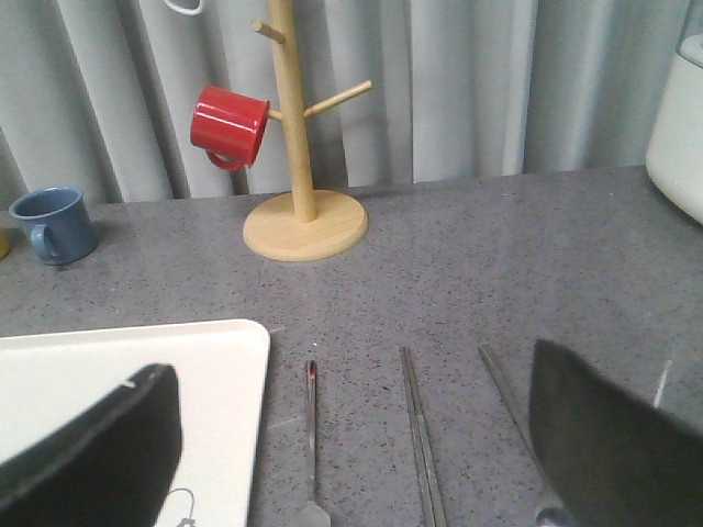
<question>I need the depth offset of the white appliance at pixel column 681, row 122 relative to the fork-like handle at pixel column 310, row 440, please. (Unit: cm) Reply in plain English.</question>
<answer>Relative to the camera, the white appliance at pixel column 681, row 122 is deeper than the fork-like handle at pixel column 310, row 440 by 18.0 centimeters.</answer>
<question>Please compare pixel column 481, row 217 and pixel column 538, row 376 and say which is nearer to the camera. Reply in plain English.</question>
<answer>In this photo, of pixel column 481, row 217 and pixel column 538, row 376, the one closer to the camera is pixel column 538, row 376.</answer>
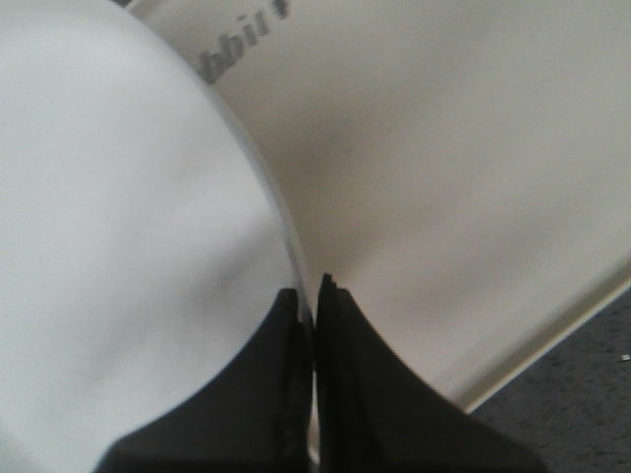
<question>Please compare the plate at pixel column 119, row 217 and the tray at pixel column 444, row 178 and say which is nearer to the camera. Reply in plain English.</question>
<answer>In this photo, of the plate at pixel column 119, row 217 and the tray at pixel column 444, row 178, the one closer to the camera is the plate.</answer>
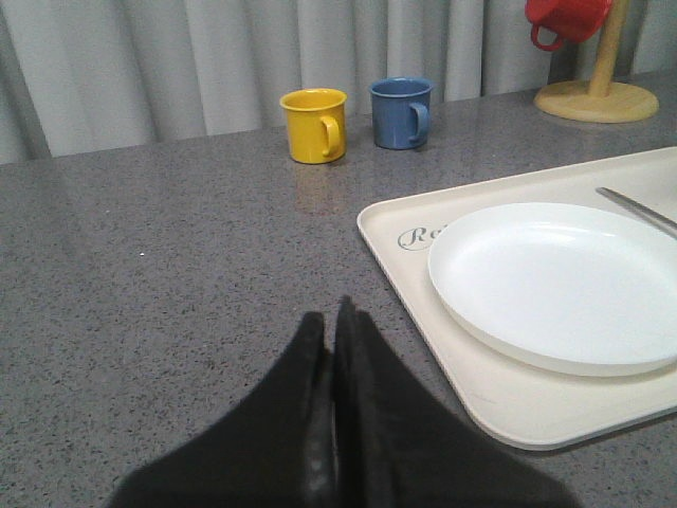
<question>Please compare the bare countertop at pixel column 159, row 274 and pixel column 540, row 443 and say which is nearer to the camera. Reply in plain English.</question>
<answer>In this photo, of the bare countertop at pixel column 159, row 274 and pixel column 540, row 443, the one closer to the camera is pixel column 540, row 443.</answer>
